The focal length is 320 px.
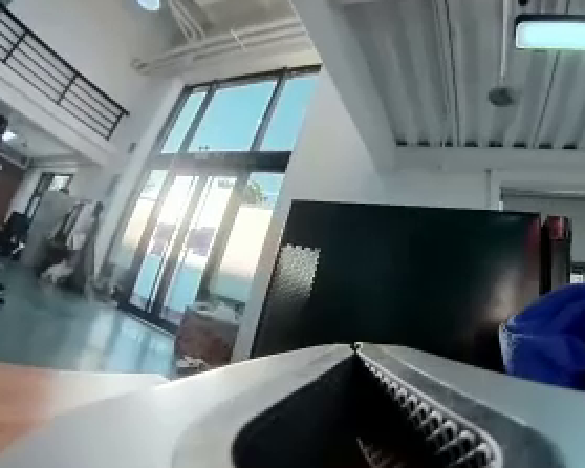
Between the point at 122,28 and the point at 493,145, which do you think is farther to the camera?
the point at 122,28

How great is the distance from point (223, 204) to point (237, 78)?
2.74 meters

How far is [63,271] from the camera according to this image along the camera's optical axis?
5.37m

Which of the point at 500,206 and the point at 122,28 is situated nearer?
the point at 500,206

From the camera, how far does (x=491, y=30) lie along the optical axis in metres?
1.51

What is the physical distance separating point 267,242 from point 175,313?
73.76 inches

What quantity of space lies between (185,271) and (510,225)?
4718 millimetres

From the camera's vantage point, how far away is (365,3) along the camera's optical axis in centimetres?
166.3

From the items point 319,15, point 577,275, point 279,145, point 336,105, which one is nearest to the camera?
point 319,15

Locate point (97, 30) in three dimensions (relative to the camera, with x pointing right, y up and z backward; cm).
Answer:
(-400.2, 379.3, -516.2)

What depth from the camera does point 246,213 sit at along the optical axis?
14.782 ft

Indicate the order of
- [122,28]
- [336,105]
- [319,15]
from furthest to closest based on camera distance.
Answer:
1. [122,28]
2. [336,105]
3. [319,15]

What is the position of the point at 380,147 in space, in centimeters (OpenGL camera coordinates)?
(86.2, 85.3, -297.5)

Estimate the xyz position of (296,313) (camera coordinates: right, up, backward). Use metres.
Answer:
(0.004, -0.106, -0.424)

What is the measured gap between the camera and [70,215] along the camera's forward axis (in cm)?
575.7

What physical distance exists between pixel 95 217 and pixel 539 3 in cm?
681.6

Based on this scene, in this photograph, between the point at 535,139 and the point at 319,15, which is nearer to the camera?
the point at 319,15

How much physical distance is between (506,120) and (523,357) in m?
2.93

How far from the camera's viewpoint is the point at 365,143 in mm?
2832

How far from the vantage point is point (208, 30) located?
569.5cm

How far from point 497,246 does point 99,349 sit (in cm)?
507.1

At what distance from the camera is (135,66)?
6143mm

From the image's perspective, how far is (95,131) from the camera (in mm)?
6038
